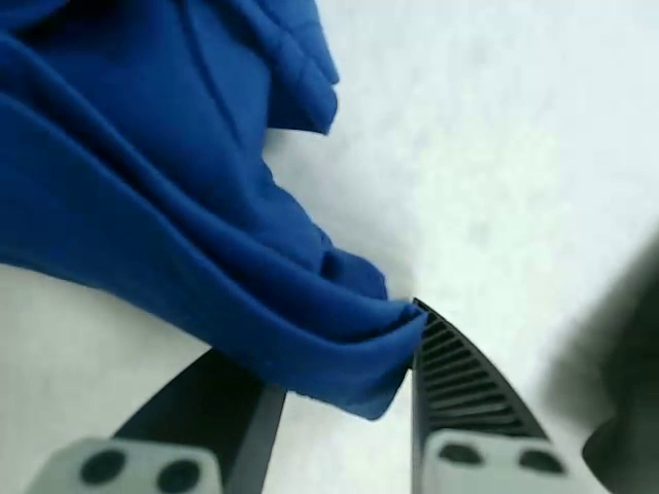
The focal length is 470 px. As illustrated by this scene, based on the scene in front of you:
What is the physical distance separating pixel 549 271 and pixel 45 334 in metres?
0.13

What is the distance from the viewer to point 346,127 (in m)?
0.11

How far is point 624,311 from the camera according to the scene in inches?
4.91

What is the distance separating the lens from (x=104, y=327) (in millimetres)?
118

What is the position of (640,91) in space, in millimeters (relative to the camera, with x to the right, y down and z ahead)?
(79, -37, 117)

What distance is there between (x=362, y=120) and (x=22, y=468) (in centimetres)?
12.7

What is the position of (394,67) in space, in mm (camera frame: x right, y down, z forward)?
(17, -41, 111)

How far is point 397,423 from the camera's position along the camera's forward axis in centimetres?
12.6

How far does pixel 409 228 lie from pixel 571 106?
0.163 ft

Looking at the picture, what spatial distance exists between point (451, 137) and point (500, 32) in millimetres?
27

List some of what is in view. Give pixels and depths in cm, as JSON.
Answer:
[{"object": "dark green shirt", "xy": [624, 431], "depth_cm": 10.9}]

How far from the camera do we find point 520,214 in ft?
0.39

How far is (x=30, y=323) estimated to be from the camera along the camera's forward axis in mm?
116

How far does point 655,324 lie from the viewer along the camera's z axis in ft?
0.41

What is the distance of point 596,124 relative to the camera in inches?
4.59
